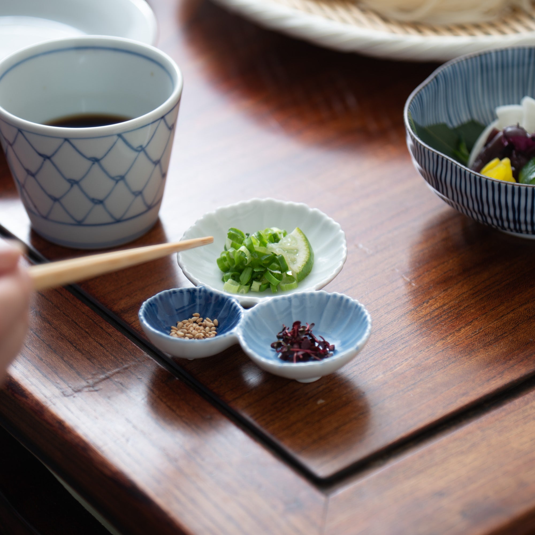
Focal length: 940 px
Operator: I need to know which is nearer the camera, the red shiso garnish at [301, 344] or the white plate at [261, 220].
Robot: Going with the red shiso garnish.
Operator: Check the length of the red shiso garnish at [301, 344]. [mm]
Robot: around 27 millimeters
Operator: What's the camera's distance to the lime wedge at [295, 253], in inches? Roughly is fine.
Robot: I'd estimate 18 inches.
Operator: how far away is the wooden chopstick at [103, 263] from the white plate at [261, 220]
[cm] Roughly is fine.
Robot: Roughly 15 centimeters in a straight line.
